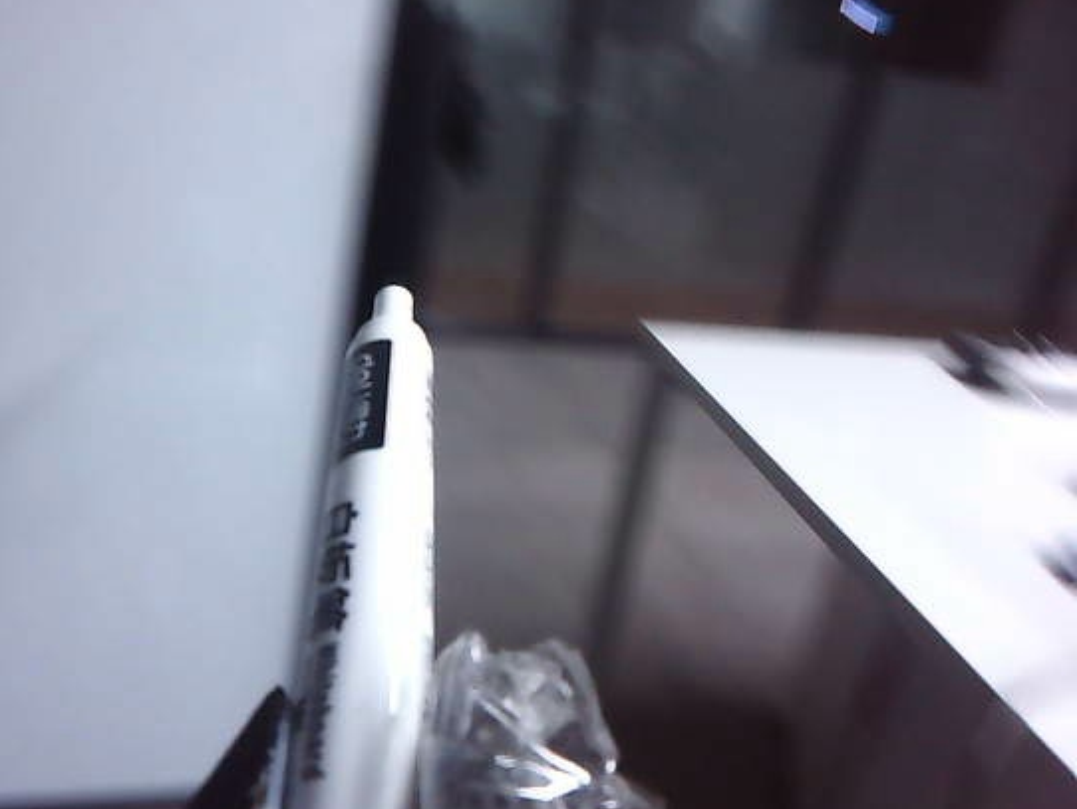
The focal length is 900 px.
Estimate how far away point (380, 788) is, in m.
0.082
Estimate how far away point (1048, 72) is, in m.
3.191
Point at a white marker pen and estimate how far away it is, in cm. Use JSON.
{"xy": [368, 627], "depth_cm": 9.9}
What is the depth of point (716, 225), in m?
3.314
